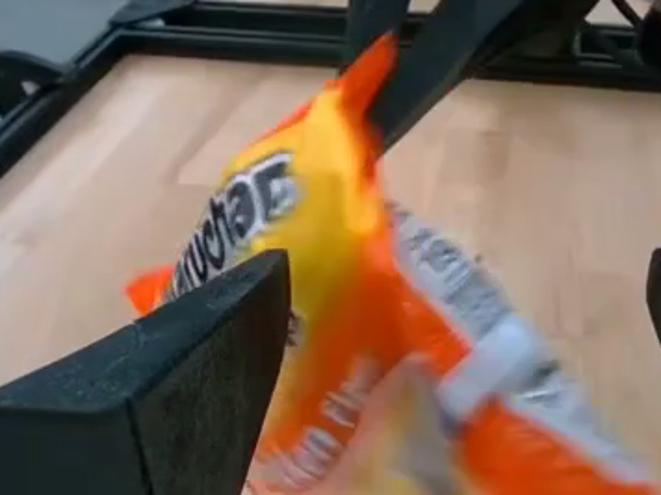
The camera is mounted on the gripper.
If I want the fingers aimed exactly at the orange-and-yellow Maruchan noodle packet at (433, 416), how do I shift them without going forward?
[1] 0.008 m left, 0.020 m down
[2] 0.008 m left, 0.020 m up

[1]

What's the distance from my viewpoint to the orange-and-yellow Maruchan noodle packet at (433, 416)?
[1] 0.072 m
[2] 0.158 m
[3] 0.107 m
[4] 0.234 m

[3]

